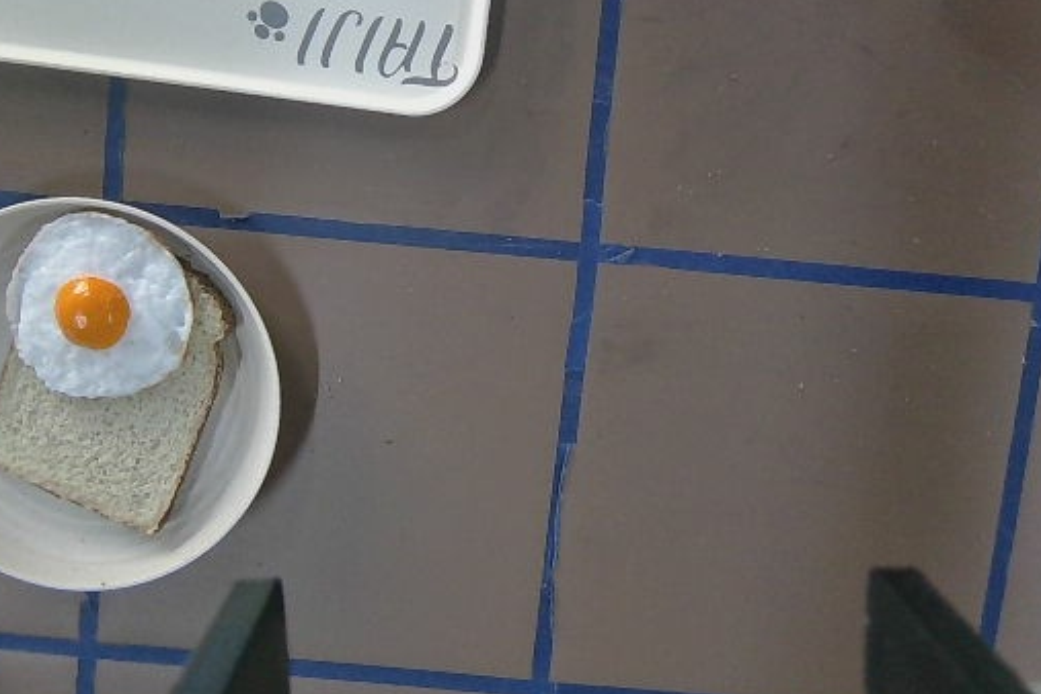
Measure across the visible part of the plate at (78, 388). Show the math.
Actual span ≈ 19.8 cm
Endpoints: (78, 198), (78, 588)
Span in pixels = 588 - 198 = 390 px
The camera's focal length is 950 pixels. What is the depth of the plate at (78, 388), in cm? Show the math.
Depth = focal length × actual span / span in pixels = 950 × 19.8 / 390 = 48.2 cm
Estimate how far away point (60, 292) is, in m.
0.458
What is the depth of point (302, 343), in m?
0.493
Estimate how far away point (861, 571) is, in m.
0.507
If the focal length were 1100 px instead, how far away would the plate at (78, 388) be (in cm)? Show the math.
Depth = focal length × actual span / span in pixels = 1100 × 19.8 / 390 = 55.8 cm
